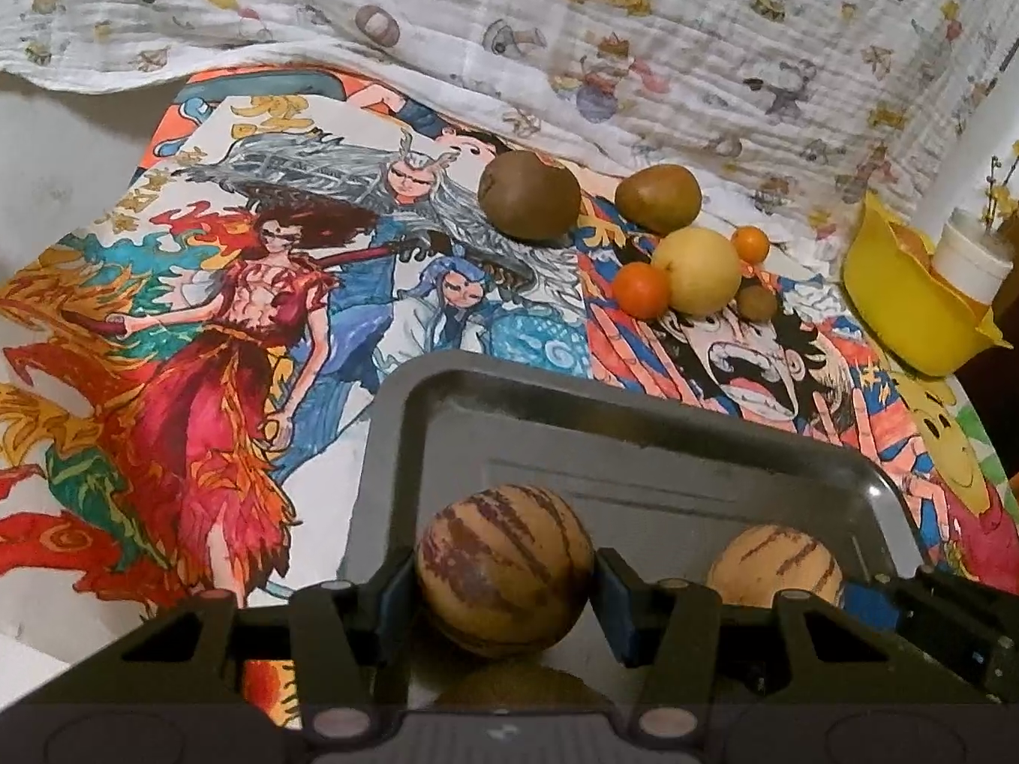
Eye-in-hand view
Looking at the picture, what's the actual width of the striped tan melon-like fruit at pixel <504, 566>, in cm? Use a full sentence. The striped tan melon-like fruit at pixel <504, 566> measures 4.8 cm across.
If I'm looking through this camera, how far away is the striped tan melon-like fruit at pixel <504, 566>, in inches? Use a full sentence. The z-distance from the camera to the striped tan melon-like fruit at pixel <504, 566> is 5.4 in.
